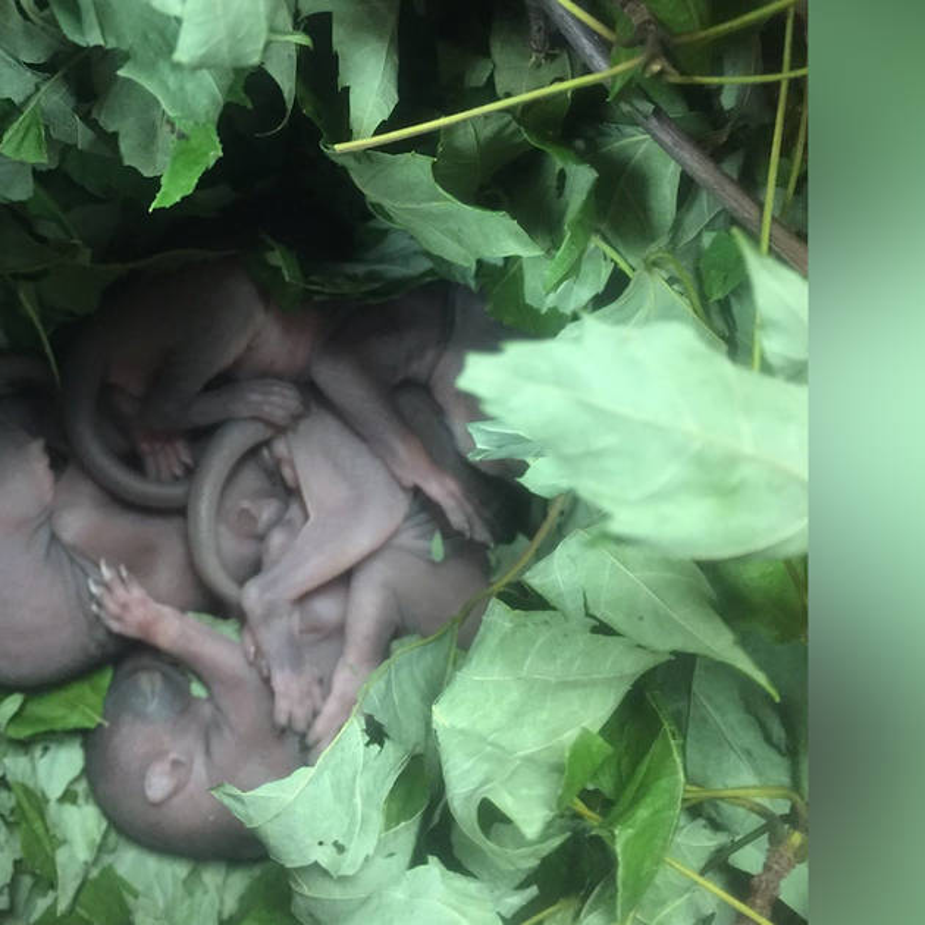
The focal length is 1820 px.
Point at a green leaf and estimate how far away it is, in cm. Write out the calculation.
Location: (661, 433)
Endpoints: (470, 356), (805, 504)
Size in pixels = √((805 − 470)² + (504 − 356)²) = 366 px
Real size ≈ 6.6 cm
Distance = focal length × real size ÷ size in pixels = 1820 × 6.6 ÷ 366 = 32.8 cm
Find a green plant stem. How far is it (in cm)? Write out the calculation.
Location: (488, 106)
Endpoints: (336, 151), (643, 60)
Size in pixels = √((643 − 336)² + (151 − 60)²) = 320 px
Real size ≈ 5.9 cm
Distance = focal length × real size ÷ size in pixels = 1820 × 5.9 ÷ 320 = 33.6 cm
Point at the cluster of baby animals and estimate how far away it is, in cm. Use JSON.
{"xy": [206, 526], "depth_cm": 37.2}
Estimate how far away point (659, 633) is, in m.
0.335
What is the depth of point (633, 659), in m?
0.339
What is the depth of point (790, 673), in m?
0.336
